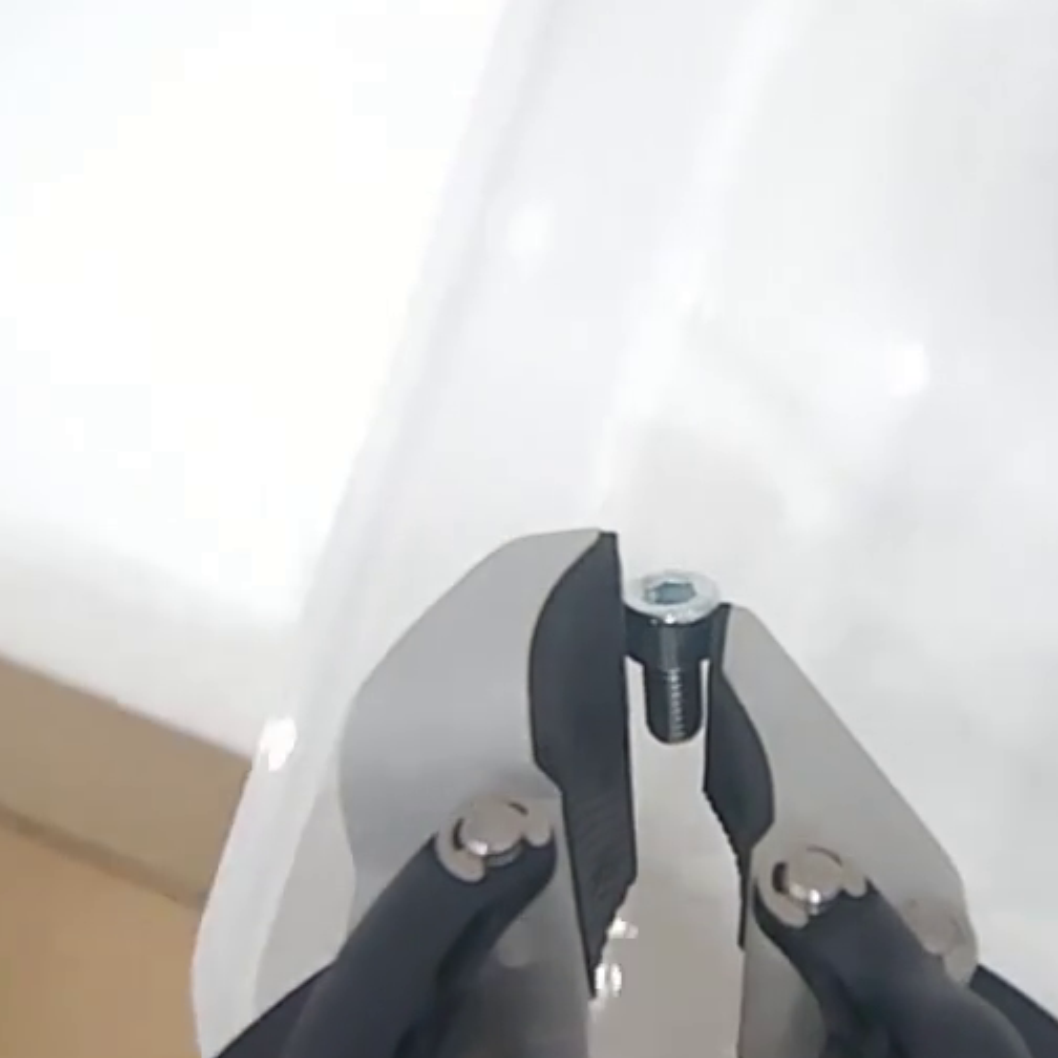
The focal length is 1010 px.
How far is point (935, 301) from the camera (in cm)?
19.0
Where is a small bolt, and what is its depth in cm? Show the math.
Location: (670, 668)
Opposite edges: (676, 572), (676, 744)
Apparent span = 744 - 572 = 172 px
Physical span ≈ 2.2 cm
Distance from the camera = focal length * physical span / apparent span = 1010 * 2.2 / 172 = 12.9 cm
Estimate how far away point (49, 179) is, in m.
0.207
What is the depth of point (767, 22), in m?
0.187
